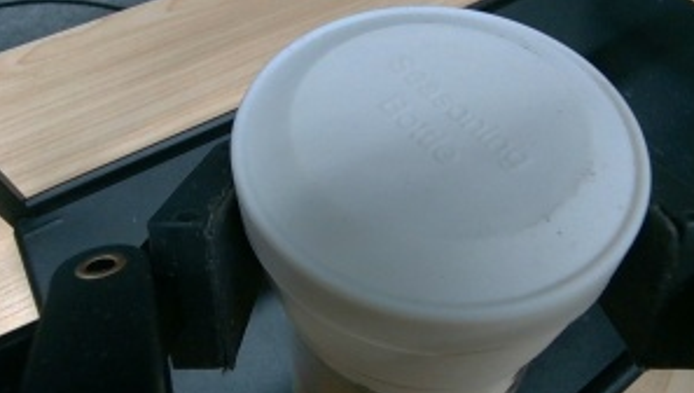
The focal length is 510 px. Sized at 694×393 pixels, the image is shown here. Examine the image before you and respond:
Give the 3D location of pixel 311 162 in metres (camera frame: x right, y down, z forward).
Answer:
(-0.004, -0.004, 0.064)

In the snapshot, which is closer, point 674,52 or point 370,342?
point 370,342

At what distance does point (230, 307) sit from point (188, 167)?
6.82 inches

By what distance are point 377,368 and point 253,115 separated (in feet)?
0.124

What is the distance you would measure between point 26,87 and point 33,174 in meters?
0.068

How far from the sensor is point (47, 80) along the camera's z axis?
0.299 m

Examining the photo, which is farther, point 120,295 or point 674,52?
point 674,52

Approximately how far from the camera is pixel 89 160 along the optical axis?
0.264 m

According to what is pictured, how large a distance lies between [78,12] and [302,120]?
1.550m

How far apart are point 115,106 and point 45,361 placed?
0.841ft

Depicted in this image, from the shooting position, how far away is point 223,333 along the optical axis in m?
0.080

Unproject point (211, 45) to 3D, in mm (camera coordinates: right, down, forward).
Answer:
(-83, -93, 314)

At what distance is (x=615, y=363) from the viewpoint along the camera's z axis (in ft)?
0.597

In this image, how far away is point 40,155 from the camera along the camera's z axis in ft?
0.877

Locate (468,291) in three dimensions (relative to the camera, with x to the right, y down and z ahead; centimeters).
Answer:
(1.3, 1.0, 5.4)

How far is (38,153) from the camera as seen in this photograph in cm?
26.8

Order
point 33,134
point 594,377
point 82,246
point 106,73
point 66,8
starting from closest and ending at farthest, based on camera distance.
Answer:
point 594,377 → point 82,246 → point 33,134 → point 106,73 → point 66,8

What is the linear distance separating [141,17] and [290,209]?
32.1 centimetres

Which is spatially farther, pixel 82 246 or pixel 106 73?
pixel 106 73

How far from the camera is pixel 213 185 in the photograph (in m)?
0.085

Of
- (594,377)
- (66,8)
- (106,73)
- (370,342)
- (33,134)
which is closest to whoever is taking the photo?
(370,342)

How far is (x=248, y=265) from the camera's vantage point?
8.9cm

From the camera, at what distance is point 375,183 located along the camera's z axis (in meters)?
0.062
